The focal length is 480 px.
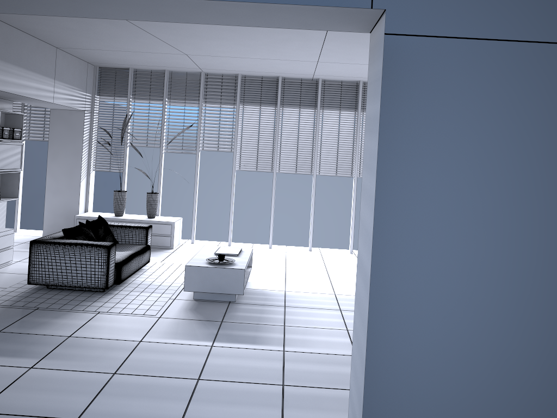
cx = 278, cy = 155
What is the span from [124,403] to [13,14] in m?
4.50

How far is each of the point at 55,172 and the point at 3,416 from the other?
6.05 m

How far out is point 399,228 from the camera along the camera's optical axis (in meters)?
2.27

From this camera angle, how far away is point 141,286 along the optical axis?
5.64m

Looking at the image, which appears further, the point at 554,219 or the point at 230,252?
the point at 230,252

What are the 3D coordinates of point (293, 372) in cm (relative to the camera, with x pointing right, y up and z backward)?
(11, -163, -361)

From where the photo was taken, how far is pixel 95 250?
5.19 meters

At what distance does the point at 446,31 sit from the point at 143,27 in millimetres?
4281

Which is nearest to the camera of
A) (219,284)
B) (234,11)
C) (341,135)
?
(234,11)

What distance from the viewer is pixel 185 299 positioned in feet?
17.2

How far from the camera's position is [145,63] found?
316 inches

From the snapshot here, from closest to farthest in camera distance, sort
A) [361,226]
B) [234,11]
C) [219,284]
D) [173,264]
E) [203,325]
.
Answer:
1. [234,11]
2. [361,226]
3. [203,325]
4. [219,284]
5. [173,264]

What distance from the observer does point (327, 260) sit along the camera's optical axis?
7.71 meters

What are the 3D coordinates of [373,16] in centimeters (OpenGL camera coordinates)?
(40, 58, -201)

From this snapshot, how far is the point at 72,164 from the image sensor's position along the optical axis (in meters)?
8.27

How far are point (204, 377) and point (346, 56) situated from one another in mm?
4593

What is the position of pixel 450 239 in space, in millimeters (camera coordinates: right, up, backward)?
(812, -397, -2262)

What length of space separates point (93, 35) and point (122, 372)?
4.39m

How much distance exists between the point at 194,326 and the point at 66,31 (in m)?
4.05

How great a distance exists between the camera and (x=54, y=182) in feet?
27.2

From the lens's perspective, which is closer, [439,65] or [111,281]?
[439,65]

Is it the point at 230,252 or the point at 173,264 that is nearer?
the point at 230,252

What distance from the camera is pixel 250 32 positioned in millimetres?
5620
